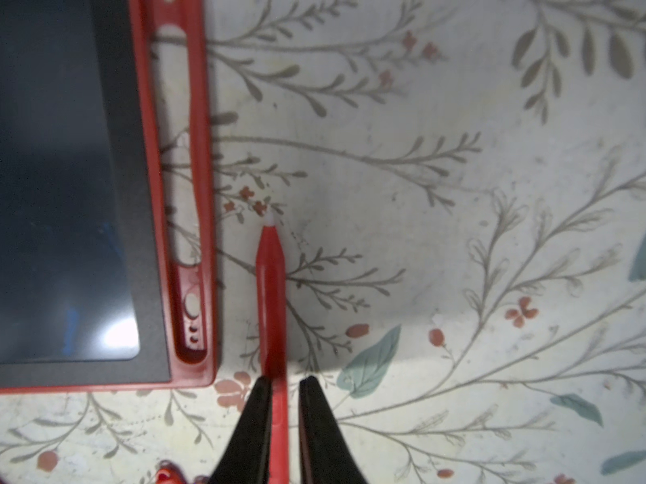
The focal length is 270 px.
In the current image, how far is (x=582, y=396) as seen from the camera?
0.433 ft

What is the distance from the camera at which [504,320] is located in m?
0.112

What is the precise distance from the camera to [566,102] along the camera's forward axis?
0.090 meters

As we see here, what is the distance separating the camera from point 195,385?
3.61 inches

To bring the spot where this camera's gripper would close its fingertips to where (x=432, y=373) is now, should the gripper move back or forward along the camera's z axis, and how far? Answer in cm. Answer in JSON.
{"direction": "forward", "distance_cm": 1.8}

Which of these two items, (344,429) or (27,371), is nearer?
(27,371)

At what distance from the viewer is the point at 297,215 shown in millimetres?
84

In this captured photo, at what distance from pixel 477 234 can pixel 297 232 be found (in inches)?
2.40

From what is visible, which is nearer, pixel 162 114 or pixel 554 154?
pixel 162 114

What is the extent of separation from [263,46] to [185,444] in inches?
5.24

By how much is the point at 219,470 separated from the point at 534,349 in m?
0.122

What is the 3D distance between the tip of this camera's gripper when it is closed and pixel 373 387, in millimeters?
34

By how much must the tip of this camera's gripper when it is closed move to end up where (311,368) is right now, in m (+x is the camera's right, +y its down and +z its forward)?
(0.006, -0.005, 0.007)

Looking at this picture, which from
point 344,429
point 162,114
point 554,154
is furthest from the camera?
point 344,429

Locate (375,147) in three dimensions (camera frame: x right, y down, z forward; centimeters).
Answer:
(1.5, -2.6, 8.2)

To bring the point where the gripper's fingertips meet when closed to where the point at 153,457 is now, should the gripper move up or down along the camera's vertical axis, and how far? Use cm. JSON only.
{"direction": "down", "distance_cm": 3.1}

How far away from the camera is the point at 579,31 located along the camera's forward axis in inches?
3.30

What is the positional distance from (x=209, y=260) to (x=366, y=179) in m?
0.054

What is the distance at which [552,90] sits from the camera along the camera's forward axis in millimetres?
88

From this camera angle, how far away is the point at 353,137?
8.0 cm

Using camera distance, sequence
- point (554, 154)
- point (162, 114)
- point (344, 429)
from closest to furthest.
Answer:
point (162, 114), point (554, 154), point (344, 429)

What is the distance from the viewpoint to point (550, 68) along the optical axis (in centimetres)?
8.5

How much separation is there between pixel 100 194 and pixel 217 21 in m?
0.053

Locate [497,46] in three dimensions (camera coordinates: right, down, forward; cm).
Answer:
(4.7, -5.1, 8.1)

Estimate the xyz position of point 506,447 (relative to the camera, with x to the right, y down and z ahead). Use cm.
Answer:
(8.1, 8.6, 13.5)

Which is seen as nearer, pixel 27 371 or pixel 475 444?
pixel 27 371

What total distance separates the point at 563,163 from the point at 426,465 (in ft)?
0.412
